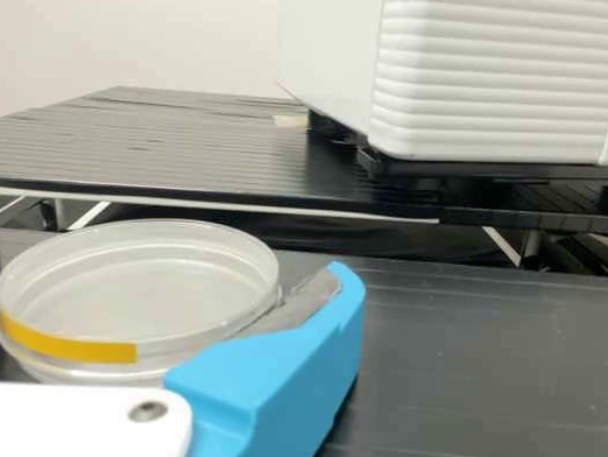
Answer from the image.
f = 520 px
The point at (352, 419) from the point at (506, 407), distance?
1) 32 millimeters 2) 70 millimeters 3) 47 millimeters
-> 3) 47 millimeters
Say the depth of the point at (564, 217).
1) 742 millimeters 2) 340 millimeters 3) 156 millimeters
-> 2) 340 millimeters
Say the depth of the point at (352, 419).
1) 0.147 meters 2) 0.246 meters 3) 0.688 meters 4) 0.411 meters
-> 1) 0.147 meters
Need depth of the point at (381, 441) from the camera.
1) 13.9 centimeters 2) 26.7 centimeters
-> 1) 13.9 centimeters
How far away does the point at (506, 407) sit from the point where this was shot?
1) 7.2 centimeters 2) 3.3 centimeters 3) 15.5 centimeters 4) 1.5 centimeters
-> 3) 15.5 centimeters
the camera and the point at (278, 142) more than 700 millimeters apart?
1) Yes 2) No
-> 2) No
